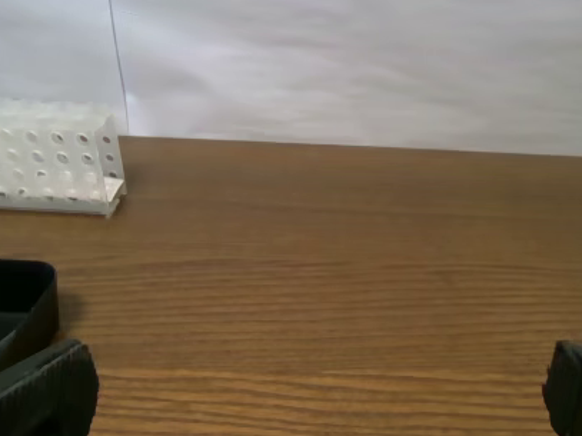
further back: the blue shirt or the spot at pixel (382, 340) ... Not in the image.
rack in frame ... Yes.
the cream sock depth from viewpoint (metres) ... No cream sock visible.
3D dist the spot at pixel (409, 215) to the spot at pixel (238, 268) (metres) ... 0.192
